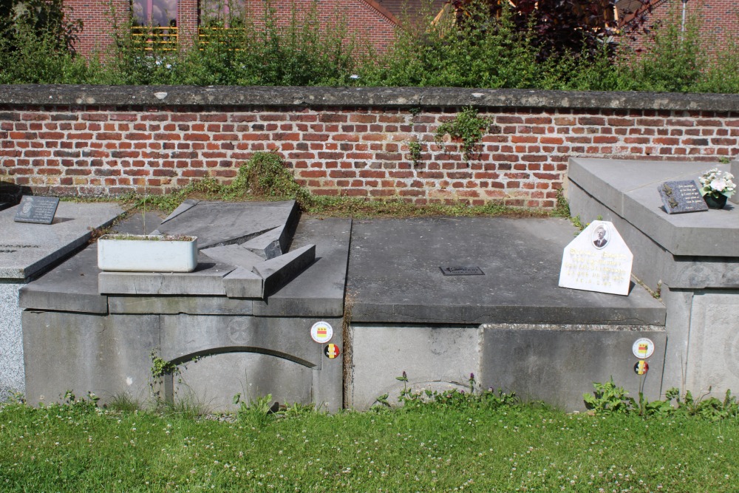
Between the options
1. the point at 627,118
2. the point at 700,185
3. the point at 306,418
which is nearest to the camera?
the point at 306,418

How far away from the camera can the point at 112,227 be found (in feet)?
19.2

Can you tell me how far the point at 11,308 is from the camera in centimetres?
425

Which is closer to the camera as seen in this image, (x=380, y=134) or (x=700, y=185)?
(x=700, y=185)

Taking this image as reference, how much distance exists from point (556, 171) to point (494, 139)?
2.36 feet

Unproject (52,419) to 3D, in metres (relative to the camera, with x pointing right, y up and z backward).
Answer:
(-1.88, -1.02, -3.97)

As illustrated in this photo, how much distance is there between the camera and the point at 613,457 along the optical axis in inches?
139

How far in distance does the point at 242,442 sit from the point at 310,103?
3.87 m

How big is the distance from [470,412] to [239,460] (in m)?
1.40

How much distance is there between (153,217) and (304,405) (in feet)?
9.61

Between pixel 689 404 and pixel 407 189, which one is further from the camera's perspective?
pixel 407 189

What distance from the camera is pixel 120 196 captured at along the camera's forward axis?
6.85 m

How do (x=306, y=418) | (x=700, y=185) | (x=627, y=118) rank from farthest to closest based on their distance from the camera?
(x=627, y=118) → (x=700, y=185) → (x=306, y=418)

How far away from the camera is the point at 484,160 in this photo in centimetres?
680

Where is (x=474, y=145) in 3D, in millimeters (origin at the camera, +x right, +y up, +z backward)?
(1061, 1012, -6750)

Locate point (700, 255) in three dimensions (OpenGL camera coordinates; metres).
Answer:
(2.03, -0.05, -4.10)

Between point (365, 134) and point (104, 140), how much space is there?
104 inches

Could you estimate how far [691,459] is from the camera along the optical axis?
3.55 m

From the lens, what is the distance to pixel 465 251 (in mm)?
5426

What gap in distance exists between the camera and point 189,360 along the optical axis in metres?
4.25

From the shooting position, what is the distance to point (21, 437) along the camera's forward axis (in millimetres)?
3693

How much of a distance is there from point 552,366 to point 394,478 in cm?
137

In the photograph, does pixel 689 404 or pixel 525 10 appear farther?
pixel 525 10
